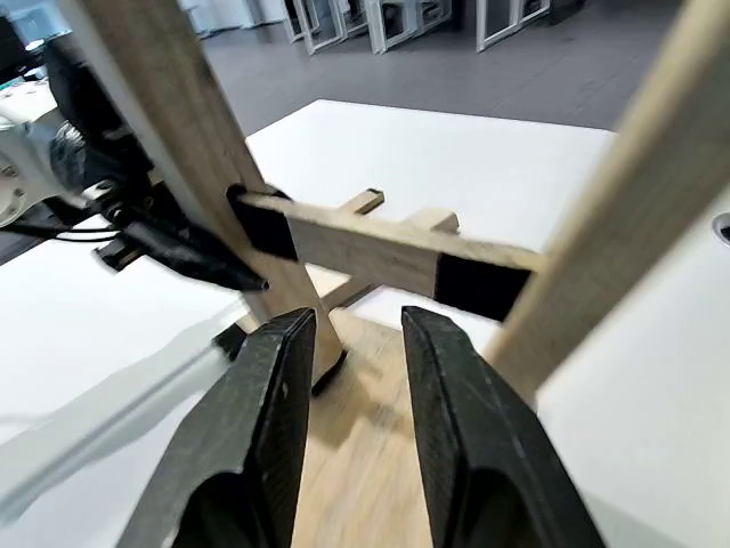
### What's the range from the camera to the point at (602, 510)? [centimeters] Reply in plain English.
The distance between the lens and the point at (602, 510) is 16.4cm.

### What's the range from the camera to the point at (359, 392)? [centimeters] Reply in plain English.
The distance between the lens and the point at (359, 392) is 20.4cm.

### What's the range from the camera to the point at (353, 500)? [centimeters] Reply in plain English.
The distance between the lens and the point at (353, 500) is 16.6cm.

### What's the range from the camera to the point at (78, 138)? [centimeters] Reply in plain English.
The distance between the lens and the point at (78, 138) is 18.0cm.

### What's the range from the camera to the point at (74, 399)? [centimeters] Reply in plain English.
The distance between the lens and the point at (74, 399) is 28.8cm.

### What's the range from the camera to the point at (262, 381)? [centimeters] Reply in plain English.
The distance between the lens and the point at (262, 381) is 6.5cm.

